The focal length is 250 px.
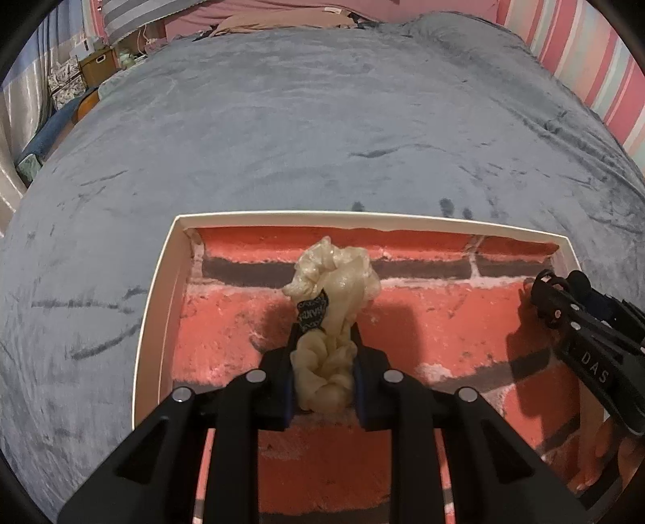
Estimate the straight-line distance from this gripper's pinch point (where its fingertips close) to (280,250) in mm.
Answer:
60

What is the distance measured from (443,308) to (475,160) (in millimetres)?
205

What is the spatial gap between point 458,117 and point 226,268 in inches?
15.08

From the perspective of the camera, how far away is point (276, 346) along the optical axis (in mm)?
133

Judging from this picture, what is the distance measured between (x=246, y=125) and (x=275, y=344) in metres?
0.24

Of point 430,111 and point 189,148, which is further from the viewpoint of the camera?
point 430,111

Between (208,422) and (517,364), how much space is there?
0.634 ft

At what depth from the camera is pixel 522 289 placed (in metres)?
0.16

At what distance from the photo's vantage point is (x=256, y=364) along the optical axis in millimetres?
127

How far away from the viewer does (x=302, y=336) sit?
100mm

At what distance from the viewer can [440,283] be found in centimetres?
15.8

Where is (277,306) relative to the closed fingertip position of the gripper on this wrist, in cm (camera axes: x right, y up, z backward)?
(-2.7, 1.0, -1.4)

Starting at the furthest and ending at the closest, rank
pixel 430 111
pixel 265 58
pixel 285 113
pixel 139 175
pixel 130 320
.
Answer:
1. pixel 265 58
2. pixel 430 111
3. pixel 285 113
4. pixel 139 175
5. pixel 130 320

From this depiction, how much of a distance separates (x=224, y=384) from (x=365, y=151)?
0.737ft

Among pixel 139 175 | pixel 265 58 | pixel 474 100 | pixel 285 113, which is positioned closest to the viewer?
pixel 139 175

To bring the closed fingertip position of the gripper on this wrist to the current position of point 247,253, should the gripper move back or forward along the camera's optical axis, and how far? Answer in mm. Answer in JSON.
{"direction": "forward", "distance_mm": 28}

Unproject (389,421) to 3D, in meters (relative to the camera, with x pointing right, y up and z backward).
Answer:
(0.020, -0.047, -0.062)

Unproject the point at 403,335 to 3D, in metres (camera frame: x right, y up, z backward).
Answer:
(0.048, -0.043, -0.140)

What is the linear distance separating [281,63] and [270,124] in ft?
0.90

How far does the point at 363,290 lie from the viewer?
0.10 meters

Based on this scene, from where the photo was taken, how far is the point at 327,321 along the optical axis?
3.94 inches

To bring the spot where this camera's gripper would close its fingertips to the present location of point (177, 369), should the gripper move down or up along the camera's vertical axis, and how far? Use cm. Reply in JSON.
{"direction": "down", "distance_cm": 2.8}

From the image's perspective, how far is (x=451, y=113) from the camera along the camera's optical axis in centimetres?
29.7

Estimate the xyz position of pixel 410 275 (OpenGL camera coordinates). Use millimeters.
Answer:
(59, -7, -160)

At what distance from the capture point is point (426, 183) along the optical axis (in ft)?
0.67

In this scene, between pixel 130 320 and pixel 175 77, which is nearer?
pixel 130 320

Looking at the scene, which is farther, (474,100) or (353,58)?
(353,58)
